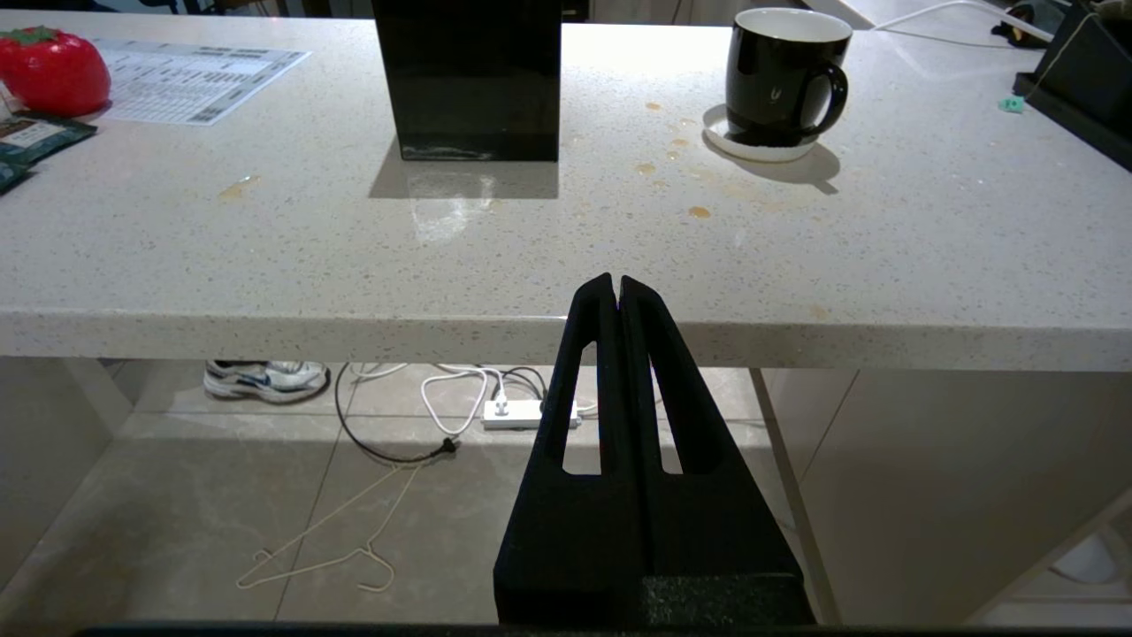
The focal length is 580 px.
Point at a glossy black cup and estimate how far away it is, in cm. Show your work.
Location: (788, 85)
Opposite edges: (727, 74), (847, 81)
Size in pixels = √((847 − 727)² + (81 − 74)²) = 120 px
True size ≈ 9.4 cm
Distance = focal length × true size ÷ size in pixels = 580 × 9.4 ÷ 120 = 45.4 cm
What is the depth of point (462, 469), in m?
1.251
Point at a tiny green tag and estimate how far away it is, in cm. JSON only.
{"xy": [1012, 104], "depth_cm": 58.4}
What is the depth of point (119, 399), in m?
1.318
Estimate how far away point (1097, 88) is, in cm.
52.0
